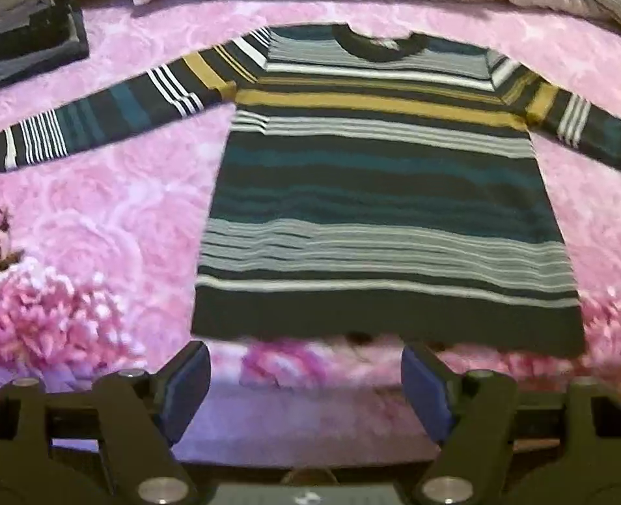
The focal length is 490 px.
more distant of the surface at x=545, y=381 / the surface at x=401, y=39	The surface at x=401, y=39.
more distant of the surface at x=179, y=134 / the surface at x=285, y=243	The surface at x=179, y=134.
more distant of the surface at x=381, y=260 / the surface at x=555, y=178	The surface at x=555, y=178.
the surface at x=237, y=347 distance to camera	482 millimeters.
